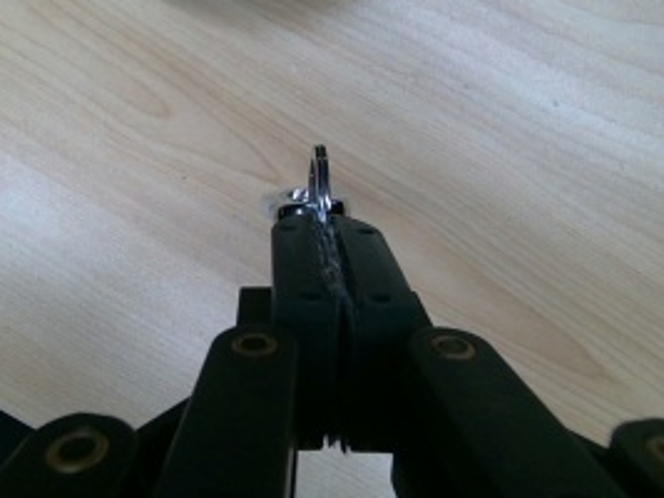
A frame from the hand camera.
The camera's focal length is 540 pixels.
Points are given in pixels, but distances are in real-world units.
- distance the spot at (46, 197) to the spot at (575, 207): 19.7 centimetres
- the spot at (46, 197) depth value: 19.5 centimetres
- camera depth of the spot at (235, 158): 19.8 centimetres
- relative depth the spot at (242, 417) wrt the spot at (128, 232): -13.9 centimetres
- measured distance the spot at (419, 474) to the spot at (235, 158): 14.8 centimetres
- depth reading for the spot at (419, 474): 7.3 centimetres
